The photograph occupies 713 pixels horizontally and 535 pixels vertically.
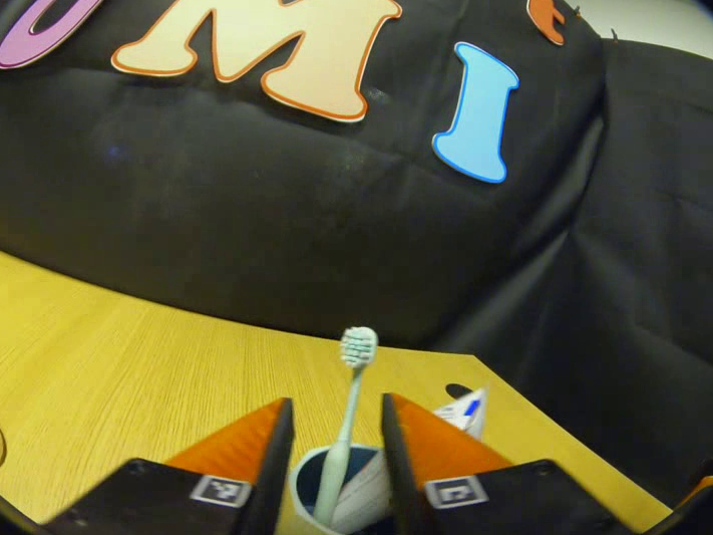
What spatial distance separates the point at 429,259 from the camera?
0.489 m

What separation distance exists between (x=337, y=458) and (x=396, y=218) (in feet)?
1.248

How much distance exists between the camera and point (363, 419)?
27.6cm

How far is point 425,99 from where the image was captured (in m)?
0.400

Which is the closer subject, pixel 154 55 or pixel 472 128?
pixel 154 55

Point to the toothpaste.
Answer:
(368,495)

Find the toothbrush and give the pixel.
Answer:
(345, 434)

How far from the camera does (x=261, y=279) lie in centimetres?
41.2

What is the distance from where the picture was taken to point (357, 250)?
44.3cm

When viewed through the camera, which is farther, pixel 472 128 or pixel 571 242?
pixel 571 242

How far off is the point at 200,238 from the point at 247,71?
0.247 metres

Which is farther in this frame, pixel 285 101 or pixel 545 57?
pixel 545 57

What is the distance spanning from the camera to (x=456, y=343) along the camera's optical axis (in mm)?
572

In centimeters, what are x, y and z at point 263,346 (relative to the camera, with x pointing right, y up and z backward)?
(-11.1, -10.8, -36.3)

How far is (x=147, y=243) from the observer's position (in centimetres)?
34.5

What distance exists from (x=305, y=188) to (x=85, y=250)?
12.43 inches

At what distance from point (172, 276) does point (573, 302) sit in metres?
0.704

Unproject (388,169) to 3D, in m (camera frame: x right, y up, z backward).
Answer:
(0.044, 0.151, -0.416)

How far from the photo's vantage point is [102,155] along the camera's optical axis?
0.284m
